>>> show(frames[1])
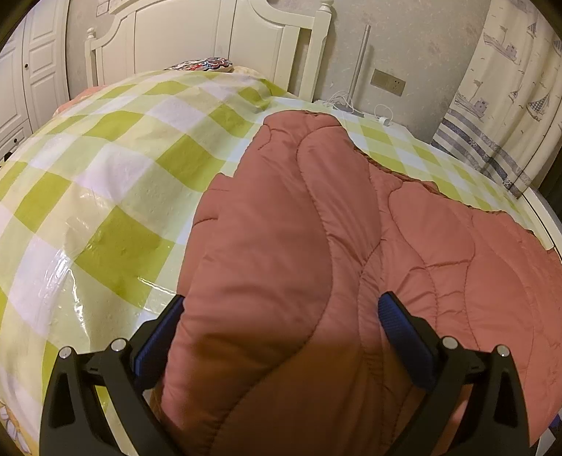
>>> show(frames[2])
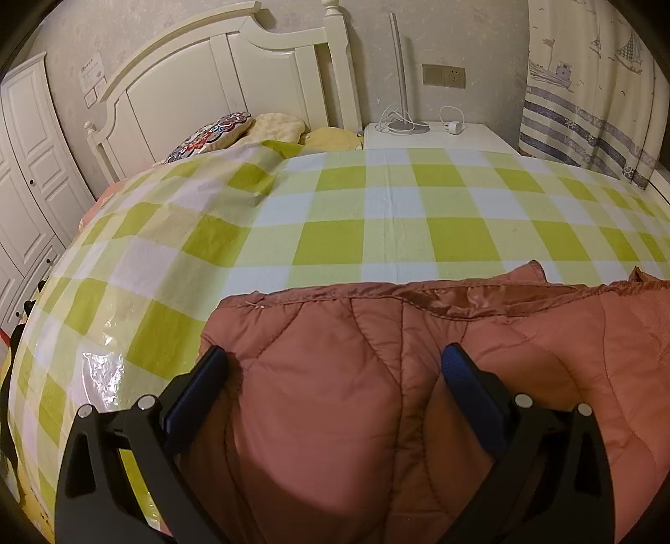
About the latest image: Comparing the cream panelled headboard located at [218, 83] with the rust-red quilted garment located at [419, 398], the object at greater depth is the cream panelled headboard.
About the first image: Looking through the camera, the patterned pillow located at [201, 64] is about 675 millimetres away.
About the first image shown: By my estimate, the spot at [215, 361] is 64 millimetres from the camera.
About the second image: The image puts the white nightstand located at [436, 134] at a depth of 750 millimetres.
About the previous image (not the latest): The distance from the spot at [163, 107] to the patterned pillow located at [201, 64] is 703 millimetres.
